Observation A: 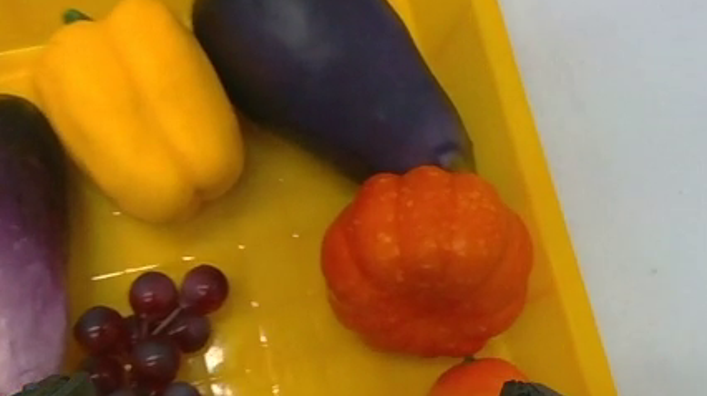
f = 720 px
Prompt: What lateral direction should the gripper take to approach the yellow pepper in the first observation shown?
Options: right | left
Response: left

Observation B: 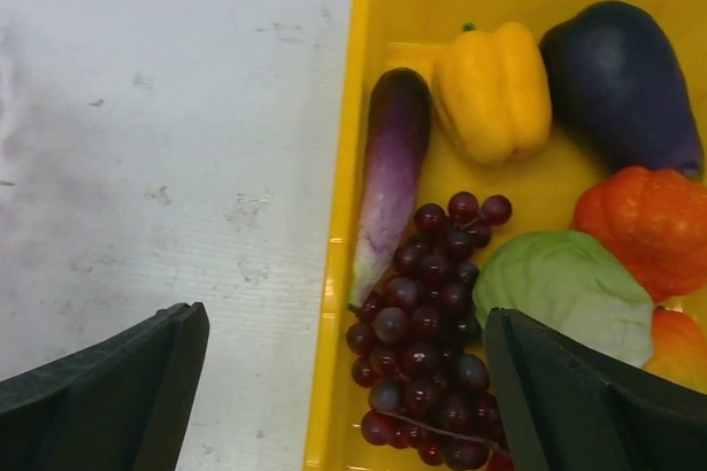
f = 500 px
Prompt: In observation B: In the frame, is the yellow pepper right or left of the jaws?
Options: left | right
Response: right

